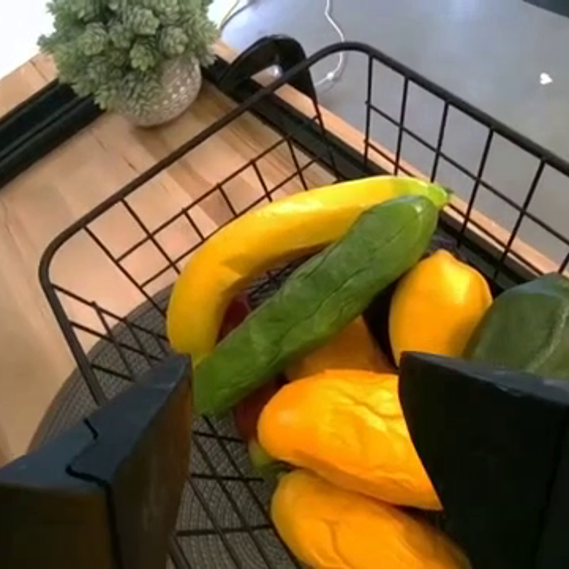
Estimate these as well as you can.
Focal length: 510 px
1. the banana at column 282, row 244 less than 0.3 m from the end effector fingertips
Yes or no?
yes
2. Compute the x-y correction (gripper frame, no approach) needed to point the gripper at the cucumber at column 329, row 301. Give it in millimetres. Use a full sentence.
In the gripper's own frame, pointing the fingers straight at the cucumber at column 329, row 301 calls for a shift of 26 mm right and 38 mm down.
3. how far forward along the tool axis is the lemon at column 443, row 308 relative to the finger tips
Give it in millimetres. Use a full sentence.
To be level with the lemon at column 443, row 308, the gripper must still advance 121 mm.
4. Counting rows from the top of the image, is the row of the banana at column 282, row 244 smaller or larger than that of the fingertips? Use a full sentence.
The row number is smaller for the banana at column 282, row 244.
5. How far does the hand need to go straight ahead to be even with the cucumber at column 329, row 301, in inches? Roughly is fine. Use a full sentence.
To be level with the cucumber at column 329, row 301, the gripper must still advance 5 in.
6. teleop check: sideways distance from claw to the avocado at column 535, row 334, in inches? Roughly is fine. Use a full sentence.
The lateral offset of the avocado at column 535, row 334 from the gripper fingertips is 4 in right.
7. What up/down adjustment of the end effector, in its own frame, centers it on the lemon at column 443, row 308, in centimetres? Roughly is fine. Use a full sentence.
The TCP, moving up or down in gripper coordinates to center on the lemon at column 443, row 308, needs to go 4 cm down.
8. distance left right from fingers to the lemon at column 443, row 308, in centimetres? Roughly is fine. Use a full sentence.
Compared with the fingertips, the lemon at column 443, row 308 sits off to the side by 8 cm right.
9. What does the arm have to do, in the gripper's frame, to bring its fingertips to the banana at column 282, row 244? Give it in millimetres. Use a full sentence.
The TCP reaches the banana at column 282, row 244 after a tool-frame translation of 5 mm right, 24 mm down and 184 mm forward.
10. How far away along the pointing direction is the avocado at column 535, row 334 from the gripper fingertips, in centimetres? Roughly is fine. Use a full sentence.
Along the tool axis, the avocado at column 535, row 334 sits beyond the tool tip by 8 cm.
